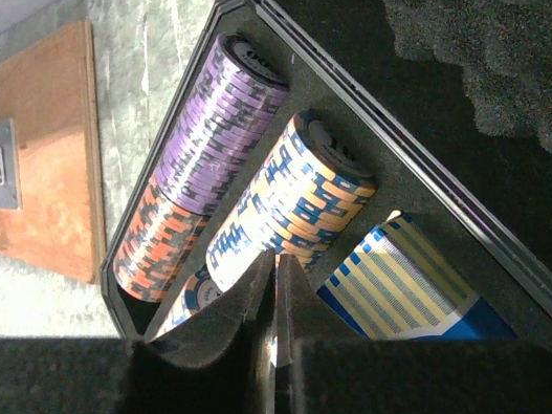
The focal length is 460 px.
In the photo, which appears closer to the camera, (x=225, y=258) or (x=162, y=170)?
(x=225, y=258)

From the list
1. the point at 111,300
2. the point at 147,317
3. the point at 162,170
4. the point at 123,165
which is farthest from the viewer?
the point at 123,165

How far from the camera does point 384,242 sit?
0.413ft

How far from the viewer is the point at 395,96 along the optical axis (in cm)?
12.9

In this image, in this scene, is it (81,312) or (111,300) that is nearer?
(111,300)

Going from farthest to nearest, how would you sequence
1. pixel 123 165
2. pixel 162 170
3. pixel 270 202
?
pixel 123 165, pixel 162 170, pixel 270 202

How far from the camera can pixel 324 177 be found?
0.140 metres

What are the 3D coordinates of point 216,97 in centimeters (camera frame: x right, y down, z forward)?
(-2.2, -4.1, 17.1)

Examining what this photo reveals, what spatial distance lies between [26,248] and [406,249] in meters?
0.494

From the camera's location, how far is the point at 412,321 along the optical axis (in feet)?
0.399

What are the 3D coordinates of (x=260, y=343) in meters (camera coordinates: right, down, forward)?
(-0.003, 0.028, 0.094)

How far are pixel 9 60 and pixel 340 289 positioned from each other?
1.642 ft

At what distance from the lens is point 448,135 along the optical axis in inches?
4.72

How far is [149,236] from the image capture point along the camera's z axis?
0.213 meters

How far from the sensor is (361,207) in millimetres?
148

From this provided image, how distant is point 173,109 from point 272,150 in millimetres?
81

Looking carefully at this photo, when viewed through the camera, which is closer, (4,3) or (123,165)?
(123,165)

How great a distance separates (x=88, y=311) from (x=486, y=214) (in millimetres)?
406

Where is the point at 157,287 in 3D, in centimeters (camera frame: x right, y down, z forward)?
(-5.9, 4.1, 23.2)

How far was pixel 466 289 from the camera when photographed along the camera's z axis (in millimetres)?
122

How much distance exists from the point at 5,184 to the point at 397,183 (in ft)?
1.699

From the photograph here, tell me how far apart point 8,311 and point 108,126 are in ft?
1.268

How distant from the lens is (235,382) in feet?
0.200
